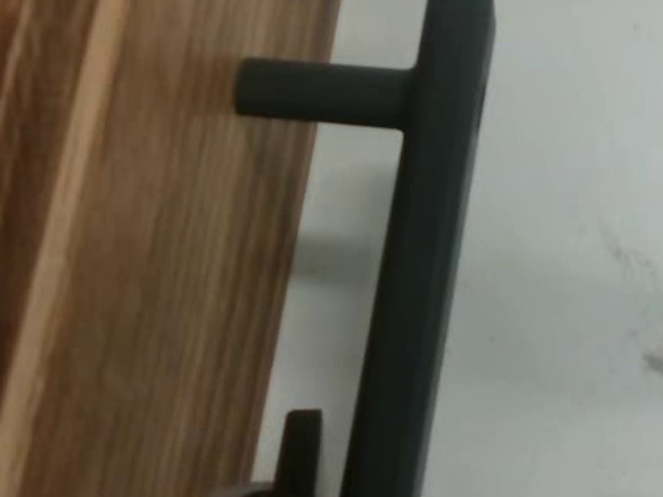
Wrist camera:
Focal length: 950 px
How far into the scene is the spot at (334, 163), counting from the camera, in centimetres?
28.4 centimetres.

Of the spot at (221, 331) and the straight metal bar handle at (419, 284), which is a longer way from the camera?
Probably the spot at (221, 331).

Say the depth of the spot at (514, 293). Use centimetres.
26.1 centimetres, roughly.

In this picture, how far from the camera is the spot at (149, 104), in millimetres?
The depth is 180 millimetres.

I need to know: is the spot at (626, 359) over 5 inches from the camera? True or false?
True

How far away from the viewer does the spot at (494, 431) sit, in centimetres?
About 25.4 centimetres from the camera.

